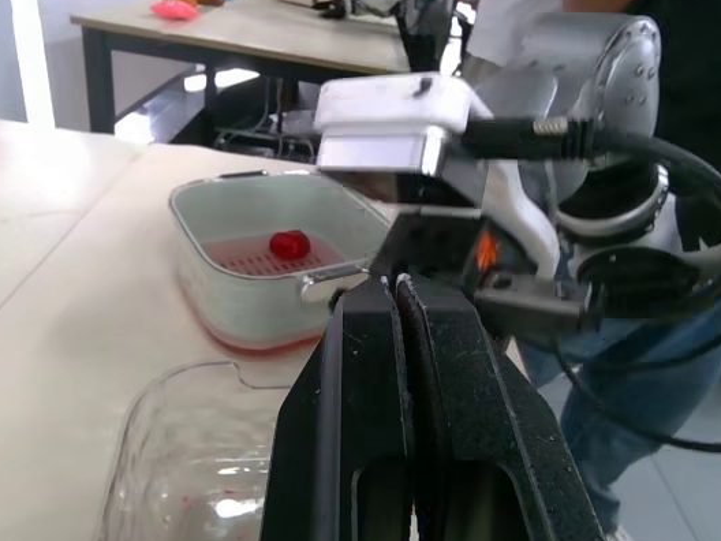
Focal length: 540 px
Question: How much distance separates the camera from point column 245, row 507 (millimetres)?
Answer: Roughly 281 millimetres.

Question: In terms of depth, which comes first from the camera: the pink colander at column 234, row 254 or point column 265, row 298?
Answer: Point column 265, row 298.

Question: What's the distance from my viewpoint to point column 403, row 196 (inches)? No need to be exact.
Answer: Roughly 7 inches.

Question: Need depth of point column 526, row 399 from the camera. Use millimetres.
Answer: Roughly 66 millimetres.

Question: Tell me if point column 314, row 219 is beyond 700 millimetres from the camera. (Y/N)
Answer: N.

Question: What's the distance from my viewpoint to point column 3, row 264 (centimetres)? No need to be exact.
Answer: Roughly 42 centimetres.

